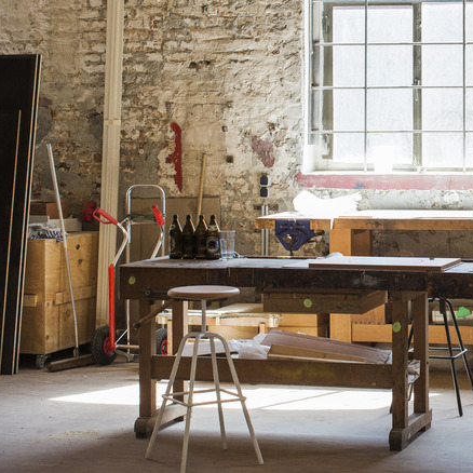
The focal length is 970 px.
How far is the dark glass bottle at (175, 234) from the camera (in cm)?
503.1
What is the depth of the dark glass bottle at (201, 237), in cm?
491.4
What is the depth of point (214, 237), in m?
4.848
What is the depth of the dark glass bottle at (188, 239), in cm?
493.0
